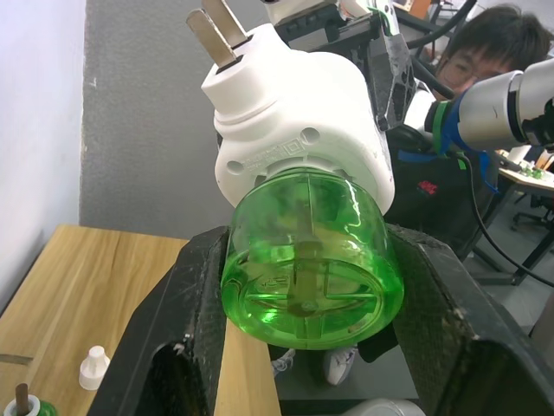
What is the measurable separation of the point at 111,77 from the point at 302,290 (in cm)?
62.1

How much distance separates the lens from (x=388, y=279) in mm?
73

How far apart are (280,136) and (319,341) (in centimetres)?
5.5

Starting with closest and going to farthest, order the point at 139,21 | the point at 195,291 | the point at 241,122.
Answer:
1. the point at 195,291
2. the point at 241,122
3. the point at 139,21

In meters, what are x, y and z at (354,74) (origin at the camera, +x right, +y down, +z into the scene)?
(0.025, -0.044, 0.112)

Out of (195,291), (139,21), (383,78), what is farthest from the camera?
(139,21)

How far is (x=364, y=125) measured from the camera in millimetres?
100

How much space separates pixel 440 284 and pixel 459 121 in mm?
291

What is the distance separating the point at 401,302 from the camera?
0.08 m

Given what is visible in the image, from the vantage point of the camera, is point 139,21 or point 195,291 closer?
point 195,291

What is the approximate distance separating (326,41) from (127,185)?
0.61 metres

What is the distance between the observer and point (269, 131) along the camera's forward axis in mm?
96

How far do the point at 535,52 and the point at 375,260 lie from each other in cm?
90.1

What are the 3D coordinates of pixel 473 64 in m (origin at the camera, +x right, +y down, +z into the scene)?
(0.436, -0.319, 0.750)

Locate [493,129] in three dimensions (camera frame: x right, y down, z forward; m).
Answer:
(0.184, -0.067, 0.287)

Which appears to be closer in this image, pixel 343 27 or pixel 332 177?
pixel 332 177

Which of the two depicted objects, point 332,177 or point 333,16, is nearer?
point 332,177

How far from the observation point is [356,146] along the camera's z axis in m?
0.10

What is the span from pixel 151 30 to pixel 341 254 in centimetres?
61.7

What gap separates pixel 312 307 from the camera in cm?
8.0

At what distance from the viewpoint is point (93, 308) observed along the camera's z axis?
361 millimetres

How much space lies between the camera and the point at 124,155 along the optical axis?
0.65m

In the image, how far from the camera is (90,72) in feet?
1.82
